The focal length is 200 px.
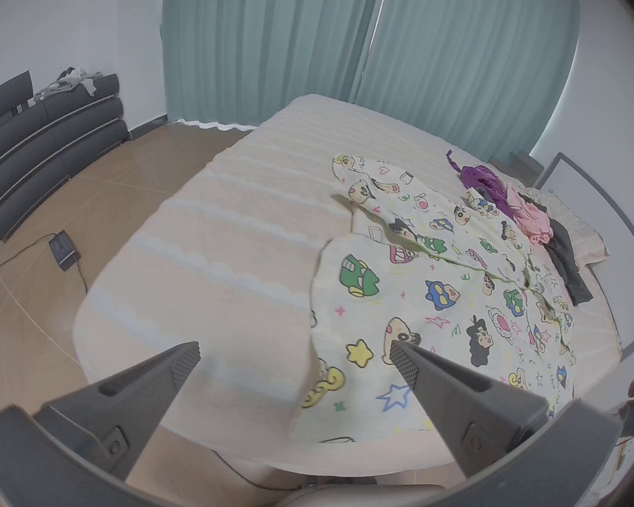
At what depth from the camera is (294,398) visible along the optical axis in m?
0.127

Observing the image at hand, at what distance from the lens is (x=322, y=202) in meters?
0.292

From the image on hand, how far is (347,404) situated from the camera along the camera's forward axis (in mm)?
130

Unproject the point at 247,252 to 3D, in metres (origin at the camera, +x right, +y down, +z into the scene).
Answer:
(-0.071, -0.001, 0.199)

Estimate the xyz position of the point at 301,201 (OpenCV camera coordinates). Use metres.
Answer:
(-0.022, -0.074, 0.282)

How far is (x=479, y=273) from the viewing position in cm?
27.0

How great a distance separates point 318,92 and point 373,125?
2.809 ft

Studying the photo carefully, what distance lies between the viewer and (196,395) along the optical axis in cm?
10.9

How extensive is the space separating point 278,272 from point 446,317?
0.188m

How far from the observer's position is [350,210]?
0.294m

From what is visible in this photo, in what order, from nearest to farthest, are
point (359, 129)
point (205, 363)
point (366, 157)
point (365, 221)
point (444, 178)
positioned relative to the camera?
point (205, 363) < point (365, 221) < point (366, 157) < point (444, 178) < point (359, 129)

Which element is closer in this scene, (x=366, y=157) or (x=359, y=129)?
(x=366, y=157)

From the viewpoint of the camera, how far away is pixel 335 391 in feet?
0.444

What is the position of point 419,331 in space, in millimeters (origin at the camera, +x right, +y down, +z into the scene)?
(100, 75, 182)

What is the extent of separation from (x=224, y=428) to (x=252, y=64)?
186.2 cm

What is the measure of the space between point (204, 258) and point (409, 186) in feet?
1.278

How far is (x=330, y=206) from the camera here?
291mm

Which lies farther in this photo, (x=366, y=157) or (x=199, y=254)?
(x=366, y=157)

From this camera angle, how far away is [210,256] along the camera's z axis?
0.605 ft

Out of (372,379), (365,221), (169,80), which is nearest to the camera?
(372,379)

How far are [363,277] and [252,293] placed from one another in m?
0.109

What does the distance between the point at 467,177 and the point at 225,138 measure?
1604 mm

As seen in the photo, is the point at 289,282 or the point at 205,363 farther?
the point at 289,282
